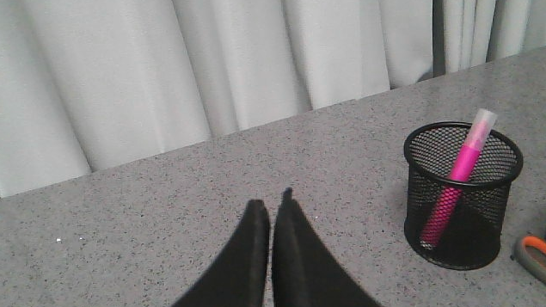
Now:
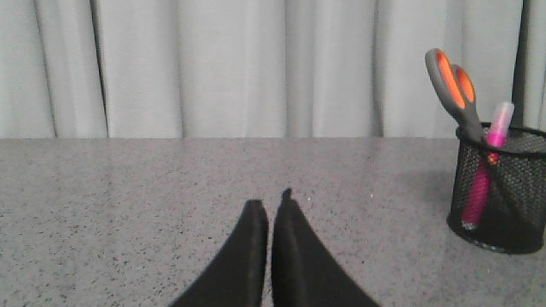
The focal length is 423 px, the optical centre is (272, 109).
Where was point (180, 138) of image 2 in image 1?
[89, 174]
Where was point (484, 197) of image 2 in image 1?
[436, 222]
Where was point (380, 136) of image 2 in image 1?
[309, 108]
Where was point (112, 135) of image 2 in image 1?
[4, 193]
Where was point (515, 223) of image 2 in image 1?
[469, 241]
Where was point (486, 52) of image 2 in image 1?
out of view
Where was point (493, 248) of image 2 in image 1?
[450, 266]
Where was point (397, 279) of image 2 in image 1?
out of view
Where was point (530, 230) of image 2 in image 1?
[484, 243]
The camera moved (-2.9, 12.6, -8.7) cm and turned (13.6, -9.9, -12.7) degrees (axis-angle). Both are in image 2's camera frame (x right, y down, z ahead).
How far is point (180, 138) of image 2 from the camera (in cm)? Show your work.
Same point in image 1: (89, 174)
Lens distortion: small
With the camera's turn undone = (89, 174) rotated by (-13.6, 9.9, 12.7) degrees = (142, 240)
Shift in y = 240 - 138 = 102 px
Pixels from centre = 240 - 109 = 131 px
Depth = (focal length * move down - pixels from centre * move ahead) / shift = (423 * 12.6 - 131 * (-8.7)) / 102 = (5329.8 - (-1139.7)) / 102 = 6469.5 / 102 = 63.4 cm
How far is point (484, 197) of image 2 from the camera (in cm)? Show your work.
Same point in image 1: (436, 222)
Lens distortion: small
With the camera's turn undone = (436, 222) rotated by (-13.6, 9.9, 12.7) degrees = (504, 407)
Shift in y = 407 - 197 = 210 px
Pixels from centre = 407 - 109 = 298 px
Depth = (focal length * move down - pixels from centre * move ahead) / shift = (423 * 12.6 - 298 * (-8.7)) / 210 = (5329.8 - (-2592.6)) / 210 = 7922.4 / 210 = 37.7 cm
